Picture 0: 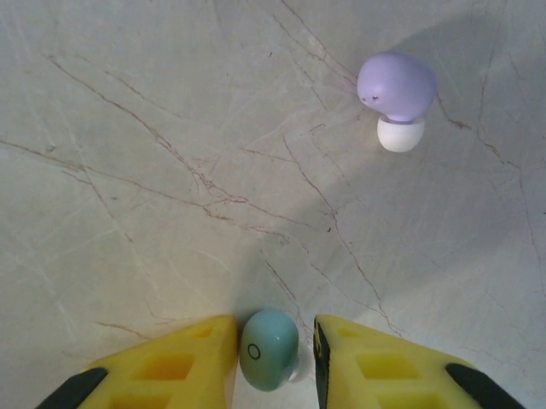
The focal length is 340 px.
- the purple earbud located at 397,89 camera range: 81 mm
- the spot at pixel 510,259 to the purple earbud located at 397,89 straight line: 119 mm
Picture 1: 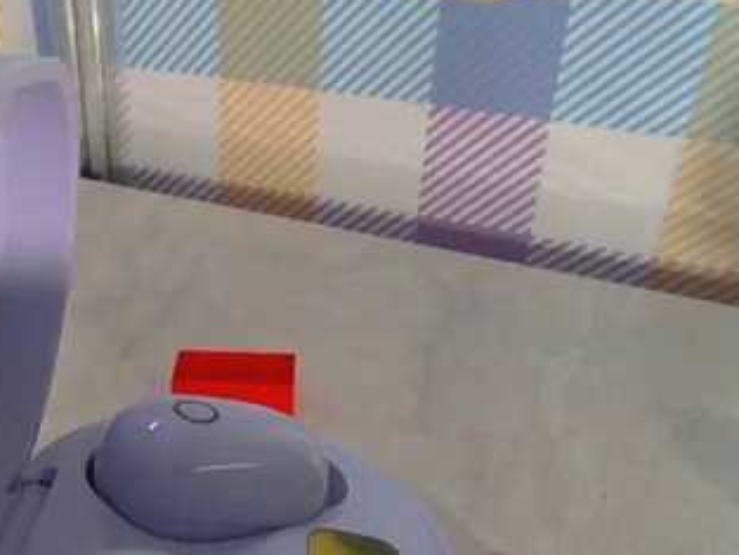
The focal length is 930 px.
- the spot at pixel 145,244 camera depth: 657 mm
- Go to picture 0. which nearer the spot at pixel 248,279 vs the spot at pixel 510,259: the spot at pixel 248,279
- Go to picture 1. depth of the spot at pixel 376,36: 714 mm
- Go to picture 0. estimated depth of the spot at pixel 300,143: 87 mm
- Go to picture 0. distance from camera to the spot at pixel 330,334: 77 mm
